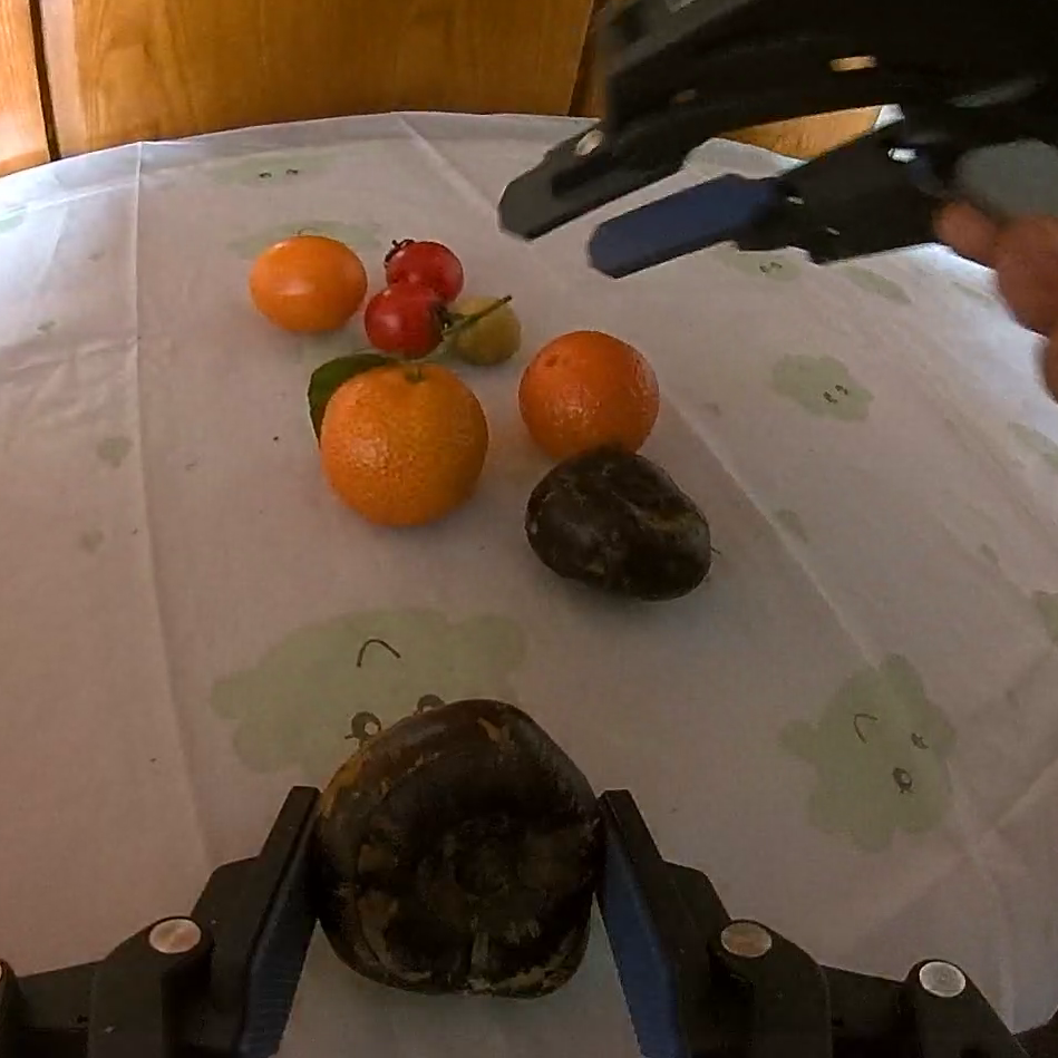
nearer to lens (the red tomato @ (416, 262) / the orange fruit @ (404, 433)) = The orange fruit.
the orange fruit @ (404, 433) est. width = 40 mm.
the dark brown wrinkled fruit @ (459, 831) width, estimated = 42 mm.
the dark brown wrinkled fruit @ (459, 831) depth = 95 mm.
